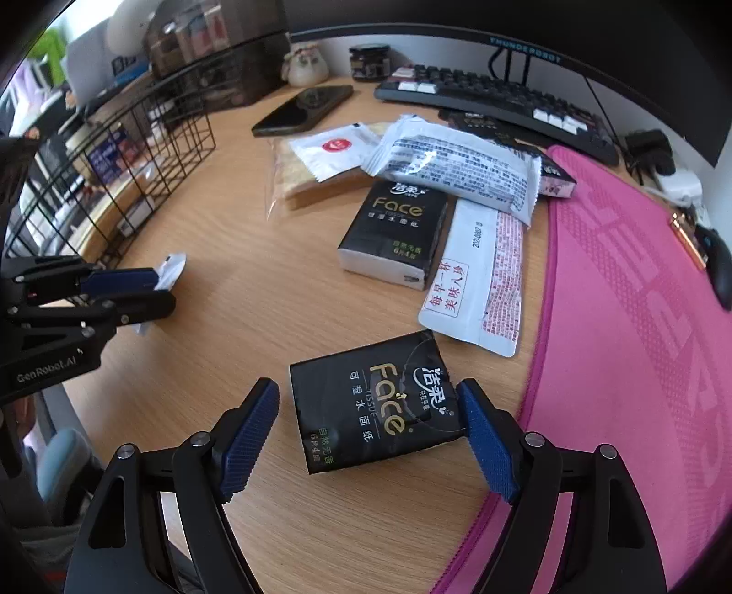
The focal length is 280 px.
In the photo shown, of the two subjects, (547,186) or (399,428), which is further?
(547,186)

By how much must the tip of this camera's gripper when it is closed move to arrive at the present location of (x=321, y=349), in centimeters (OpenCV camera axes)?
(-2.2, -1.5, 0.8)

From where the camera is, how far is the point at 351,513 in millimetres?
98

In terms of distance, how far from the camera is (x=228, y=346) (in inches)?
5.62

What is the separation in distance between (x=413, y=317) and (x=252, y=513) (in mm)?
128

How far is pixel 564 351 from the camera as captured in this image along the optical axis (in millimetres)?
119

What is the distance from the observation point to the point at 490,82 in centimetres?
25.4

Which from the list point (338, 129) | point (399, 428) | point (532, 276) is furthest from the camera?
point (338, 129)

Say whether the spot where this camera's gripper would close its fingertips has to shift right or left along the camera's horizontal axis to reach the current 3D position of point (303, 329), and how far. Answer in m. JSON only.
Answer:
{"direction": "left", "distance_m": 0.033}

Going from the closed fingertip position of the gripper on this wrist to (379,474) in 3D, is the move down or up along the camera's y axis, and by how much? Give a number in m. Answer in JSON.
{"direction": "down", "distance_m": 0.036}

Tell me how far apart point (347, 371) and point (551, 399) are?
99 mm

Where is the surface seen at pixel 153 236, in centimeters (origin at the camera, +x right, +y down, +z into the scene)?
(-19.8, -6.6, 20.5)

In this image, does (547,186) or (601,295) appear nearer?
(601,295)

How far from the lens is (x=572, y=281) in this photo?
0.451 feet

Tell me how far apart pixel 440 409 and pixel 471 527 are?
61mm

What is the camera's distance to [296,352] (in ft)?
0.452

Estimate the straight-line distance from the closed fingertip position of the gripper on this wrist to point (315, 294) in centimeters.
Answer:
5.7

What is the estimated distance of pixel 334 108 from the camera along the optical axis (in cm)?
28.4

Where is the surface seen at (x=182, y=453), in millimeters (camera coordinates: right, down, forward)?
(-53, 42, 61)

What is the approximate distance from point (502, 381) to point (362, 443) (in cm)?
7.3

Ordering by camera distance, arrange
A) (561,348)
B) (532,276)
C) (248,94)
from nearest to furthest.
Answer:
(561,348) < (532,276) < (248,94)

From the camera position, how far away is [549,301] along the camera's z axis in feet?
0.442

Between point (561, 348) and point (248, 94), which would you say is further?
point (248, 94)

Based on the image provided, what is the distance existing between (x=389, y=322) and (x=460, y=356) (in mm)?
39

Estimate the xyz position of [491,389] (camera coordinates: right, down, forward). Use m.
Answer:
(0.059, 0.038, 0.119)

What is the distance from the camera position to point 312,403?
103 millimetres

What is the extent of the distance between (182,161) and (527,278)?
0.401 m
